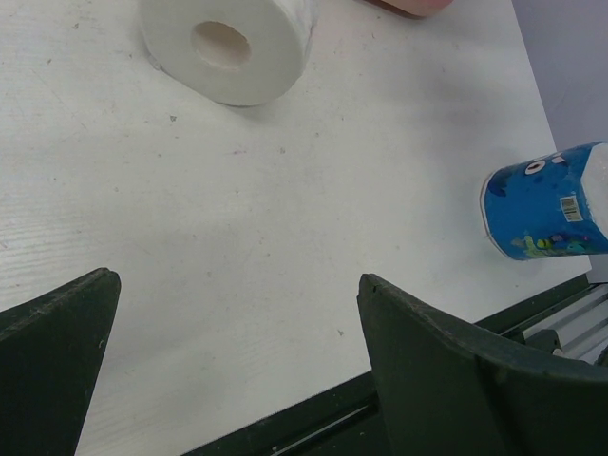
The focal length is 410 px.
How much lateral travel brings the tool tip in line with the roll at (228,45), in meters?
I need to move sideways to line up with the roll at (228,45), and the move is 0.011 meters left.

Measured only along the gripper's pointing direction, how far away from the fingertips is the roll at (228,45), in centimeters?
To be level with the roll at (228,45), the gripper must still advance 18.0 centimeters.

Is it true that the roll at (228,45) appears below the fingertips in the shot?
No.

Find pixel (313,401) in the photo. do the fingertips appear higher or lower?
The fingertips are higher in the photo.

